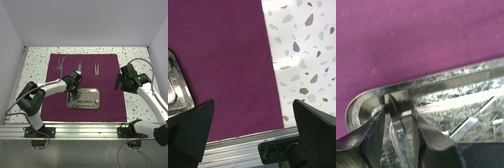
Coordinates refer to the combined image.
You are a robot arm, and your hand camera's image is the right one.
Operator: How far apart are the jaw tips and the instrument near x=401, y=143? Use a full sentence.
Robot: From the end effector fingertips to the instrument near x=401, y=143 it is 1.5 in.
Operator: Please report the left/right offset of the tray near x=358, y=104 from the gripper. Use a full sentence.
Robot: The off-center distance of the tray near x=358, y=104 from the gripper centerline is 1.5 in to the left.
